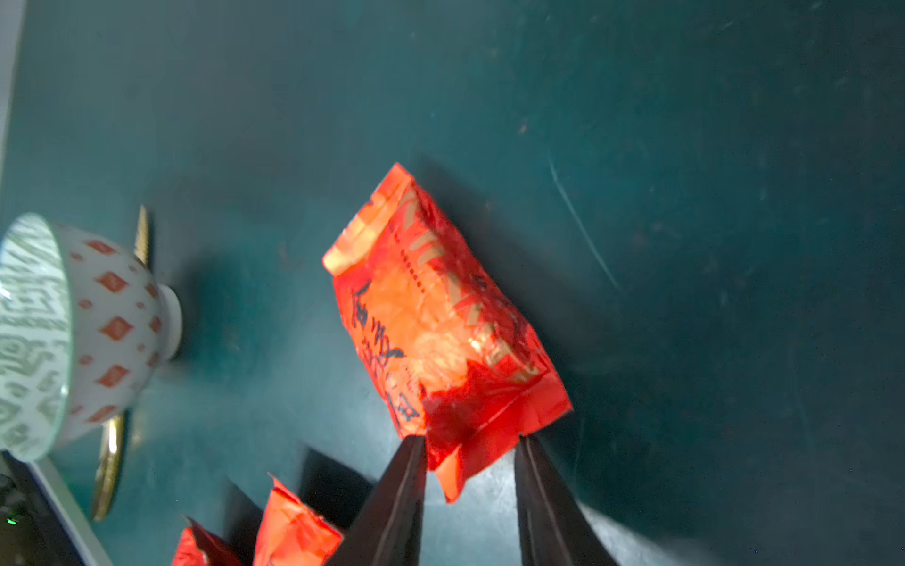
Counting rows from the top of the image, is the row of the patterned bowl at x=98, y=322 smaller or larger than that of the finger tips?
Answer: smaller
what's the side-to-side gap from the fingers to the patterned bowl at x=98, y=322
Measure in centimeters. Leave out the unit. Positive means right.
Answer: -18
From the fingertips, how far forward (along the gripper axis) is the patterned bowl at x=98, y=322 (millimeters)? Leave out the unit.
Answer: 64
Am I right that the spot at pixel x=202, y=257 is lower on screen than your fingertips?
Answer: no
